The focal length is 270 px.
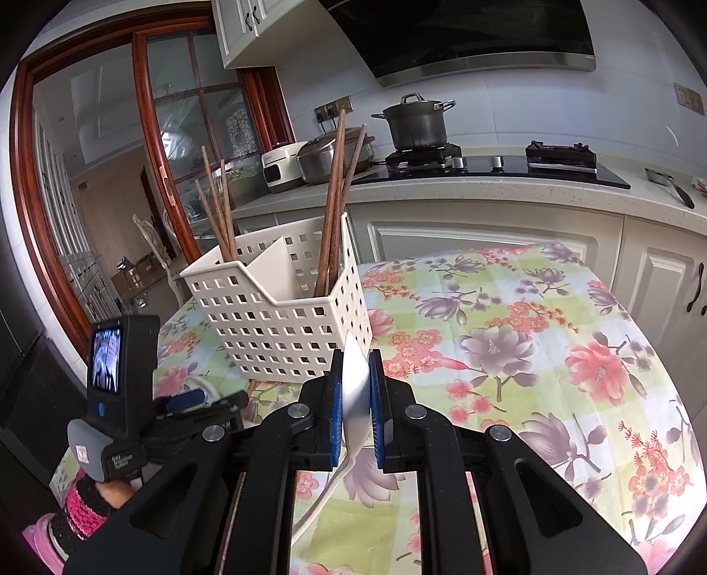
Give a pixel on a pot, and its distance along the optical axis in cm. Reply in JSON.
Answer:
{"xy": [418, 122], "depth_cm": 71.7}

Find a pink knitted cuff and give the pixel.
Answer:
(89,500)

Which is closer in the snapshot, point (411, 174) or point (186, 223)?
point (411, 174)

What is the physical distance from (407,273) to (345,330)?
0.23m

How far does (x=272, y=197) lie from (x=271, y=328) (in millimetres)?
1099

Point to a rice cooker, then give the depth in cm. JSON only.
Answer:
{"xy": [323, 157], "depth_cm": 100.2}

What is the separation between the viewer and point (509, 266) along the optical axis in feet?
1.23

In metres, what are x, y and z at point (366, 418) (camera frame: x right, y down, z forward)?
(0.005, 0.055, 0.111)

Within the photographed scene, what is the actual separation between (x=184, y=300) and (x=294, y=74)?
228.3 centimetres

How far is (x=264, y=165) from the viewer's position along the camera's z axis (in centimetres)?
122.1

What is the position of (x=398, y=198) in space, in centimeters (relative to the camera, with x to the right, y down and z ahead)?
(10.8, -23.3, 64.8)

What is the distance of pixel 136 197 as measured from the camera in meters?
3.96

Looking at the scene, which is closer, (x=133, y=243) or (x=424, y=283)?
(x=424, y=283)

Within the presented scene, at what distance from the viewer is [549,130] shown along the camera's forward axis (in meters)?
0.70

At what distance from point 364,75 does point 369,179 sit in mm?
714

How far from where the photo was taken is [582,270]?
31.3 centimetres

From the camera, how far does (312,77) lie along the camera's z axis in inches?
45.73

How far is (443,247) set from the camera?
670 mm

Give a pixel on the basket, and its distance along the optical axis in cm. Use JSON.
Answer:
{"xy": [283, 327], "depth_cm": 22.6}

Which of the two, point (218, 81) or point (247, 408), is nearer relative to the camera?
point (247, 408)

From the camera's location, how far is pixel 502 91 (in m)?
0.73
